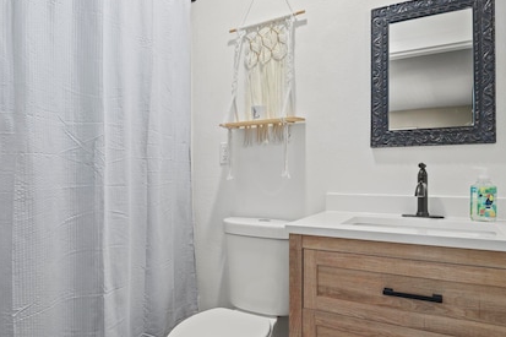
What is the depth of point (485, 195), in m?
1.322
